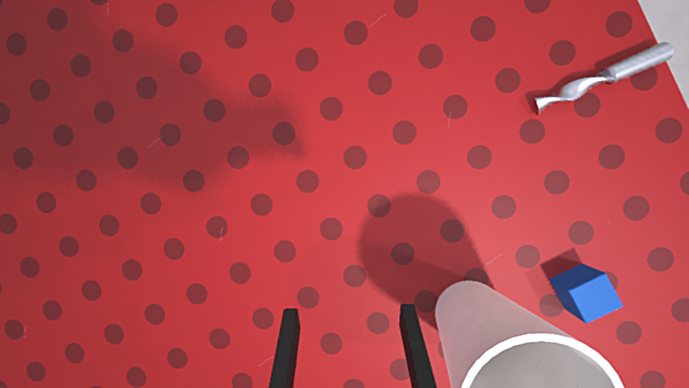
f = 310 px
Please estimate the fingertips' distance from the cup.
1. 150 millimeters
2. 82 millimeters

2. 82 millimeters

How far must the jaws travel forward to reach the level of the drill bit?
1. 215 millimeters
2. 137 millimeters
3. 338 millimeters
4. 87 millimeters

2. 137 millimeters

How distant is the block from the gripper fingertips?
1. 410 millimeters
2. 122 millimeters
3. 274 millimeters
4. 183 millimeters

4. 183 millimeters

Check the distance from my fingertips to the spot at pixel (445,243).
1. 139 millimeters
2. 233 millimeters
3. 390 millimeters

1. 139 millimeters

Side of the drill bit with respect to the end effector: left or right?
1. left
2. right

2. right

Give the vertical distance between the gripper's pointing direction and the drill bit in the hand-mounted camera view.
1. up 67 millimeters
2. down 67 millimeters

1. up 67 millimeters

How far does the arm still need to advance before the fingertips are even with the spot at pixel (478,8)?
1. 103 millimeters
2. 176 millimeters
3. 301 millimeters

2. 176 millimeters

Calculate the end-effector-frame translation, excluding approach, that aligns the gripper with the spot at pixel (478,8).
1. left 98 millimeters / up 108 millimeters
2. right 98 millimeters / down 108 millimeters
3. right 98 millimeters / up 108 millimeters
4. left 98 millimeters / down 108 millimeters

3. right 98 millimeters / up 108 millimeters

